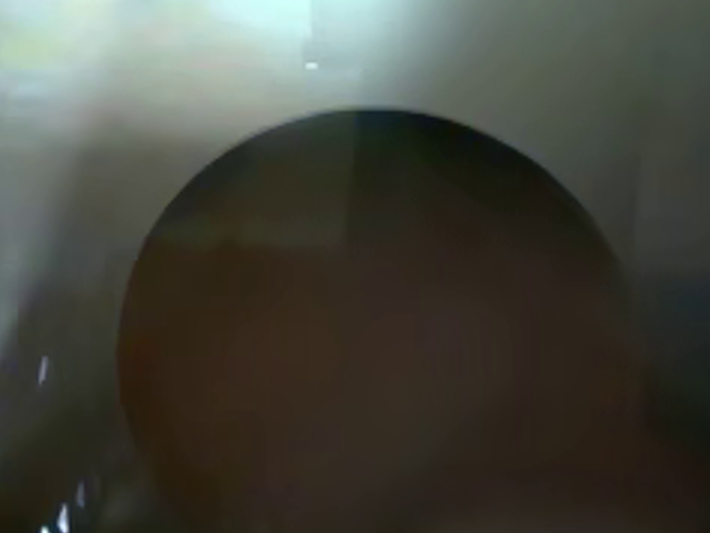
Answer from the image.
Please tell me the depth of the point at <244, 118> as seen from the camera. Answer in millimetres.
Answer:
82 millimetres.
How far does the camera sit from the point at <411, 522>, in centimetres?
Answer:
9.2 centimetres.
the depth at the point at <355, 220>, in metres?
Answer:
0.084 metres.
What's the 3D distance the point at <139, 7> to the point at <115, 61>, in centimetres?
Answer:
0.5 centimetres.
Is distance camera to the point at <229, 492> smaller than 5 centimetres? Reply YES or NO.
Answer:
NO.
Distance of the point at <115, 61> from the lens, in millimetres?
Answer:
81 millimetres.
